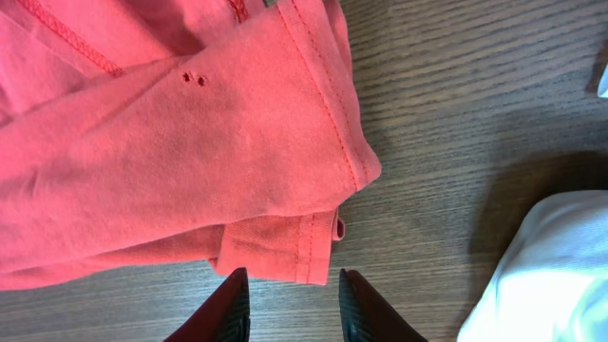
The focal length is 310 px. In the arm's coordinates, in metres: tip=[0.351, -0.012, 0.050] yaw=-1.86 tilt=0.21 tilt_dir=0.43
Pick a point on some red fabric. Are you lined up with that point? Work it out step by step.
Red fabric: pixel (165, 169)
Where the gripper would land: (314, 226)
Error right in the picture ≈ -0.062 m
Error up in the picture ≈ 0.024 m
Picture right, in the arm's axes = (cos(yaw), sin(yaw)) = (cos(-1.86), sin(-1.86)) = (-0.285, -0.958)
Picture up, in the arm's axes = (-sin(yaw), cos(yaw)) = (0.958, -0.285)
Move = error right × picture right + error up × picture up = -0.062 × (-0.285, -0.958) + 0.024 × (0.958, -0.285) = (0.041, 0.053) m
Goal = tip + move = (0.351, -0.012) + (0.041, 0.053) = (0.392, 0.041) m
Distance to move = √(0.041² + 0.053²) = 0.067 m
Lined up (within 0.02 m)? 0.067 ≥ 0.02, so no
